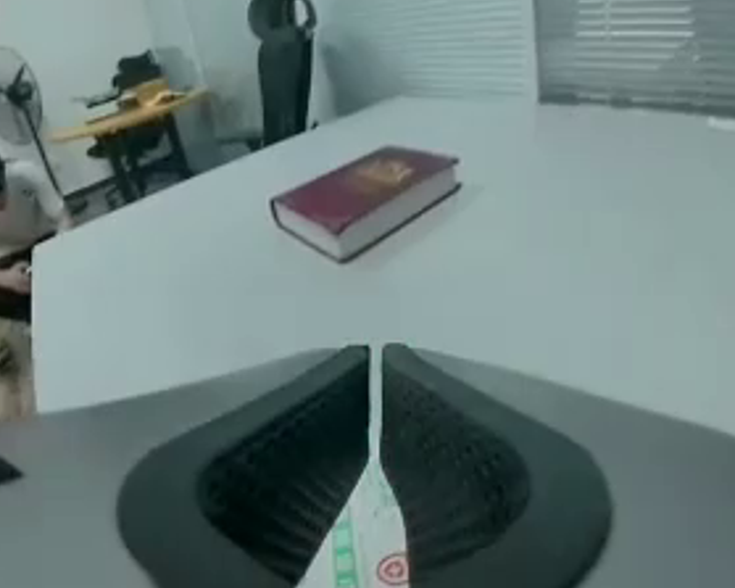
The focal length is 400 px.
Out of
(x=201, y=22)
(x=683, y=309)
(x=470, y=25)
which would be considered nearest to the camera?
(x=683, y=309)

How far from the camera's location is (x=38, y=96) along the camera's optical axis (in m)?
2.354

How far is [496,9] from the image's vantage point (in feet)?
2.306

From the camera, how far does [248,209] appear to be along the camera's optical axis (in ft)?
1.946

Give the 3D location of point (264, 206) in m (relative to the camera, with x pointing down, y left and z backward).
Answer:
(-0.127, 0.159, -0.592)

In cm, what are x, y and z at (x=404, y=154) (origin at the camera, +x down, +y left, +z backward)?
(-19.8, -5.4, -54.5)

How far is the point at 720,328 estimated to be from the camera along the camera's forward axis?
26.4 cm

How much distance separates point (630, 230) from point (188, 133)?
3.243m

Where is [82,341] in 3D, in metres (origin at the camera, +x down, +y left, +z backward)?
(0.069, 0.304, -0.400)

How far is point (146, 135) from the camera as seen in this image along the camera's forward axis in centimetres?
239.5

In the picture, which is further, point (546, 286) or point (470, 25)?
point (470, 25)

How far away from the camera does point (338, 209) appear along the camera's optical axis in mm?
448

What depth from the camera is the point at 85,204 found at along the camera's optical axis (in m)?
2.831

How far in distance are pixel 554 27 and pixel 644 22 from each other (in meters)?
0.189

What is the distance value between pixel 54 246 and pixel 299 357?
56.2cm

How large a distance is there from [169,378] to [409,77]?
3.259 feet

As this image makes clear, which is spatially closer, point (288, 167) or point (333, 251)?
point (333, 251)

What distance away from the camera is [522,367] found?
29.7cm

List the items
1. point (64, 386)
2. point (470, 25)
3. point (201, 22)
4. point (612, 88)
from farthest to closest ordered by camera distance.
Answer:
point (201, 22) → point (470, 25) → point (612, 88) → point (64, 386)

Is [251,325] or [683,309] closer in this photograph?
[683,309]

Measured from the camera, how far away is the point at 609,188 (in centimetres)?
44.8

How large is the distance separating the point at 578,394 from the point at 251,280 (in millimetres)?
335

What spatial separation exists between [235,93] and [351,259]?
189.4cm
